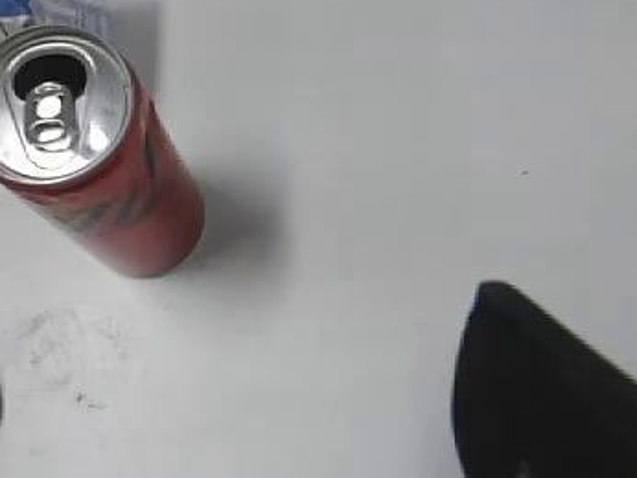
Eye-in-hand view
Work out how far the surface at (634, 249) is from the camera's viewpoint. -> ~39 centimeters.
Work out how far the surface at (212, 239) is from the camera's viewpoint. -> ~40 centimeters.
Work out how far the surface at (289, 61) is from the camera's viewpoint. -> ~42 centimeters.
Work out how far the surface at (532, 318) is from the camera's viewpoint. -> ~11 centimeters.
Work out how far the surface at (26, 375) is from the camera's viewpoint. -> ~38 centimeters.
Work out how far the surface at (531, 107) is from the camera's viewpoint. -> ~41 centimeters.
